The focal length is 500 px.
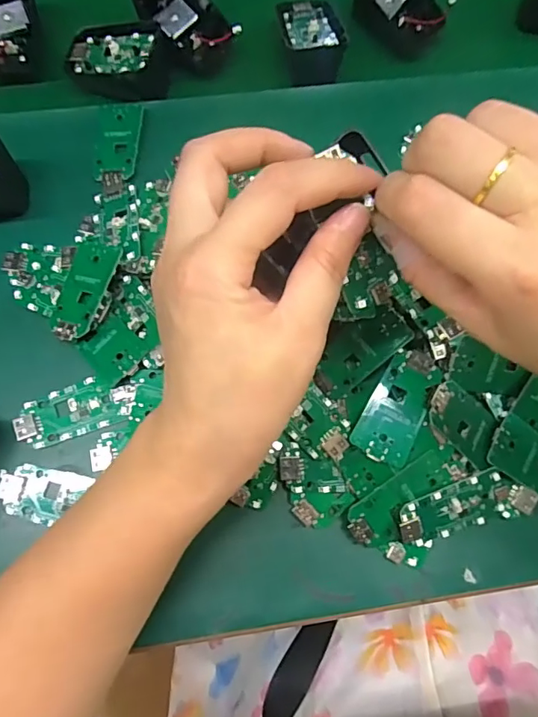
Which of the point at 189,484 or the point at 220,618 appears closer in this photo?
the point at 189,484

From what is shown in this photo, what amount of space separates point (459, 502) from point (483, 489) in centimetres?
1.6

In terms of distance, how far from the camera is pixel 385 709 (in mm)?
285

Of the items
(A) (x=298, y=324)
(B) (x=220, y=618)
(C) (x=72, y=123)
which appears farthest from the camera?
(C) (x=72, y=123)

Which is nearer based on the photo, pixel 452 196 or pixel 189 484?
pixel 452 196

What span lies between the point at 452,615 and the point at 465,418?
0.463 feet

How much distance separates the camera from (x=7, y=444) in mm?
284

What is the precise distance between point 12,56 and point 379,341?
332 mm

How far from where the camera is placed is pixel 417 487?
27.3 cm

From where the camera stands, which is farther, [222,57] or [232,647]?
[232,647]

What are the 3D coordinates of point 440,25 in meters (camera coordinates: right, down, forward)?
(0.127, -0.248, 0.368)

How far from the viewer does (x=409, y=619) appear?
0.32 metres

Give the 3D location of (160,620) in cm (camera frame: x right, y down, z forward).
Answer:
(-5.7, 13.8, 26.2)

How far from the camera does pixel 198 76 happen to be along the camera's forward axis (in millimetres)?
373

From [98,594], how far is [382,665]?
20.0 centimetres

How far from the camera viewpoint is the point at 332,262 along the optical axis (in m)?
0.18

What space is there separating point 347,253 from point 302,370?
0.05 m

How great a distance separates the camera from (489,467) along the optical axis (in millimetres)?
274

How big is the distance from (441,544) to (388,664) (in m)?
0.09

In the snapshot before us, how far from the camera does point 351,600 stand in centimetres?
27.7

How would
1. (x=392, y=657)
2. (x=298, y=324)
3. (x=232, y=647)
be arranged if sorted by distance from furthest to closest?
(x=232, y=647) → (x=392, y=657) → (x=298, y=324)

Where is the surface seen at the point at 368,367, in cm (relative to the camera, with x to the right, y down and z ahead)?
(5.6, 0.5, 27.9)

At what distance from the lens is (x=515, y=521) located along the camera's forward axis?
0.28m
